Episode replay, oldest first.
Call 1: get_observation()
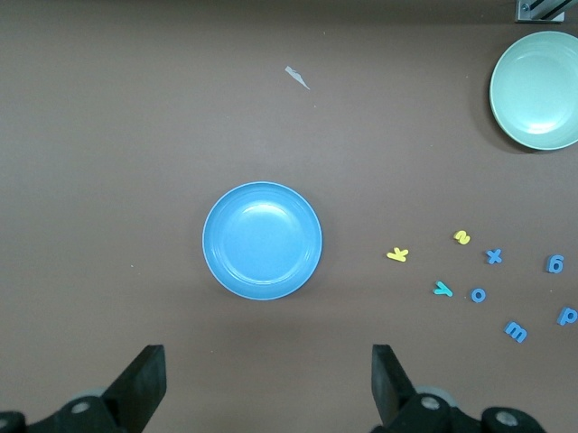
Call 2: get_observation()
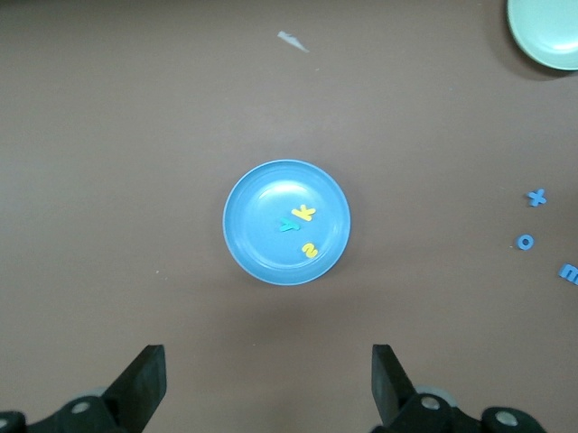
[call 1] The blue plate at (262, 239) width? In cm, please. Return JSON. {"answer_cm": 19.8}
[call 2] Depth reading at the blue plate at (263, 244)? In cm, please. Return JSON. {"answer_cm": 56.3}
